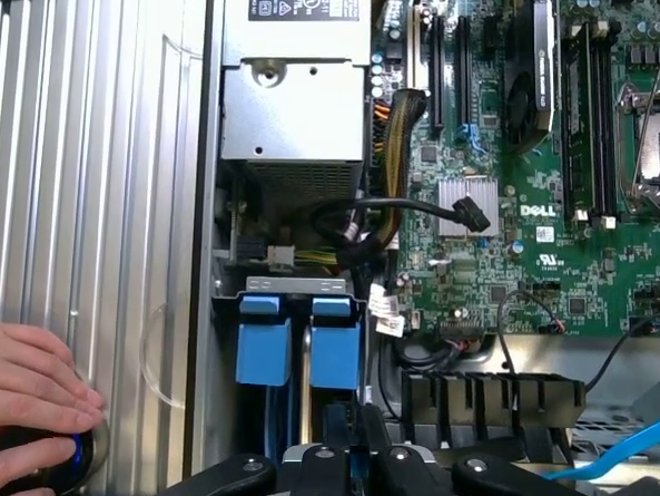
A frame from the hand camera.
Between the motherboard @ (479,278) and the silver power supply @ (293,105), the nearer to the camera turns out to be the silver power supply.
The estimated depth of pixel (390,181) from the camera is 10.2 inches.
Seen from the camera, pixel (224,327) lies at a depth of 7.9 inches.
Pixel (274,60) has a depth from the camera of 7.7 inches.
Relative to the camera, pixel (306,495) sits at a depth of 3.4 inches.
